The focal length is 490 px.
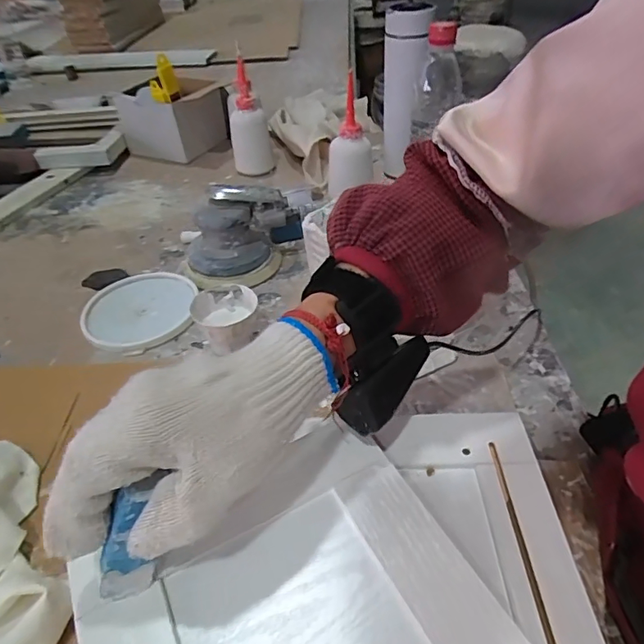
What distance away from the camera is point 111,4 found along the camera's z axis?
1.45 metres

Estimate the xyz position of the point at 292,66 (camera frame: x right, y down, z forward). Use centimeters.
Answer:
(-8.0, -68.5, 132.4)

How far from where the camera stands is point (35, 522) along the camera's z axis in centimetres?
35.5

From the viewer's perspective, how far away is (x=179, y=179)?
78.7 centimetres

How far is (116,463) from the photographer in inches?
7.99

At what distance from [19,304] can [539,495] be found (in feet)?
1.83

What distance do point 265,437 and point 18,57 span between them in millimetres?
1497

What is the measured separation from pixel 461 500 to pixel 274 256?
0.38m

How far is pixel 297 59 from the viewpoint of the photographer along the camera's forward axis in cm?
137.9

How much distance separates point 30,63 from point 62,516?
4.911 ft

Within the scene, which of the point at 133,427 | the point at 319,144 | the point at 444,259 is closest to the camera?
the point at 133,427

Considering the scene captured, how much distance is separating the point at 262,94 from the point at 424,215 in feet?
3.34

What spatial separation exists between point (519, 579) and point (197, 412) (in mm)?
187

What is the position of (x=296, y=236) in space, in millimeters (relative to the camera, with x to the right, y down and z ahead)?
(-33, -111, 638)

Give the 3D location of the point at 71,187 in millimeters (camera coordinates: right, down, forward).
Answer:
(-398, -215, 785)

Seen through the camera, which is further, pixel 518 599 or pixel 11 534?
pixel 11 534

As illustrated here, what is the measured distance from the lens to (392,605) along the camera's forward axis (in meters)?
0.23

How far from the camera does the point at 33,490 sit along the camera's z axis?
14.63 inches

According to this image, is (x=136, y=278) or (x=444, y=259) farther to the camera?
(x=136, y=278)

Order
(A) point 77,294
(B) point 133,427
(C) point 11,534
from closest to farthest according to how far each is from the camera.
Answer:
(B) point 133,427 → (C) point 11,534 → (A) point 77,294

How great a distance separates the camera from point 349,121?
61.8 cm

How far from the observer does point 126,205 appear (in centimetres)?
73.2
